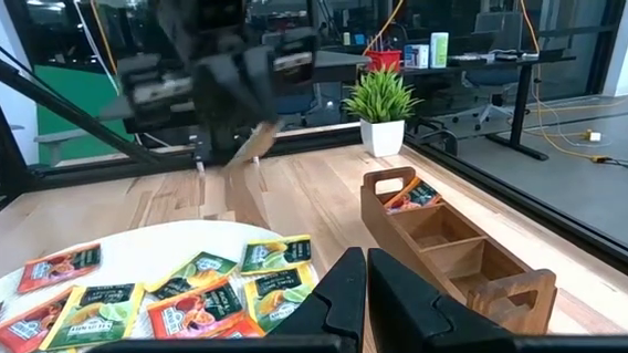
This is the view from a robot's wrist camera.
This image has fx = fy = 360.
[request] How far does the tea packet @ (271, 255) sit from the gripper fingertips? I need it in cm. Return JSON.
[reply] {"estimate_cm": 30.4}
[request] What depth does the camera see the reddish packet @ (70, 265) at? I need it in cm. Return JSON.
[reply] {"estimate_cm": 40.4}
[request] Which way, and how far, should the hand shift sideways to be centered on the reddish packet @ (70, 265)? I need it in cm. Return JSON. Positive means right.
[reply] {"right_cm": -31.4}
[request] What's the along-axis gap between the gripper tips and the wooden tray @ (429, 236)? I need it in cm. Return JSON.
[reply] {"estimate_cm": 27.4}
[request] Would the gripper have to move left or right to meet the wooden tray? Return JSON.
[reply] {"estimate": "right"}
